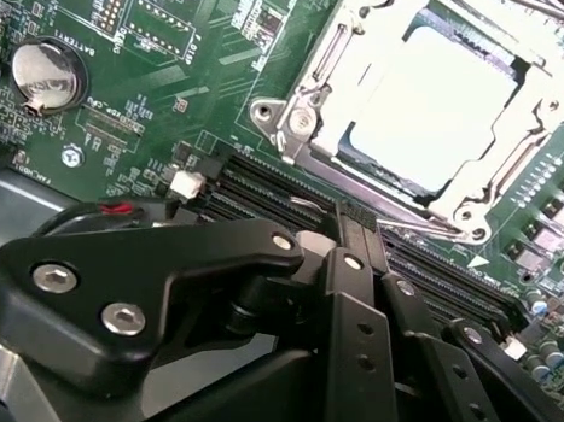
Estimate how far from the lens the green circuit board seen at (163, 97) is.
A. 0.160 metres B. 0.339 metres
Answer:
A
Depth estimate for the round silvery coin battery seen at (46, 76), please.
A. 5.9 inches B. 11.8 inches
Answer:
A
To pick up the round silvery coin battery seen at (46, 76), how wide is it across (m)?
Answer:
0.023 metres
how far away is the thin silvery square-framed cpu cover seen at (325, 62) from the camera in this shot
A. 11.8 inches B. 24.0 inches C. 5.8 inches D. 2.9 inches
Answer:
C
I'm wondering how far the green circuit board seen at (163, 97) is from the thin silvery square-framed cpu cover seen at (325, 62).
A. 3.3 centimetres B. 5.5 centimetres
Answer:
B
